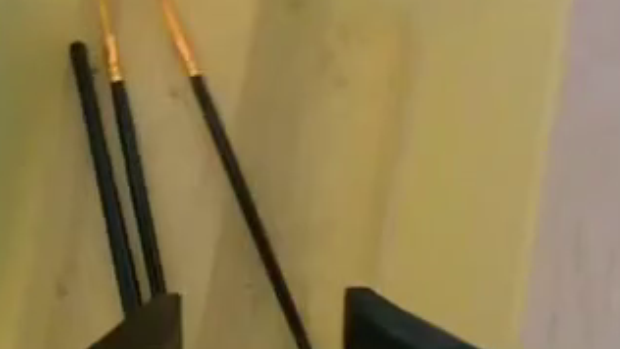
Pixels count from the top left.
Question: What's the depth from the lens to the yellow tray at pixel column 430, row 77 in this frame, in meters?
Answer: roughly 0.220 meters

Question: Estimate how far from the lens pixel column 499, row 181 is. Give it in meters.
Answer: roughly 0.224 meters

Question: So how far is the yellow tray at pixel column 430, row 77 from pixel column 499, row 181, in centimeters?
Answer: roughly 4.1 centimeters

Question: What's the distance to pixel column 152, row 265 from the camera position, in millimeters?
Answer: roughly 193 millimeters

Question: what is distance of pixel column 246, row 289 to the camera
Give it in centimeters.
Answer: roughly 20.2 centimeters

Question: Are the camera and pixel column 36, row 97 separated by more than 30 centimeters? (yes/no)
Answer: no

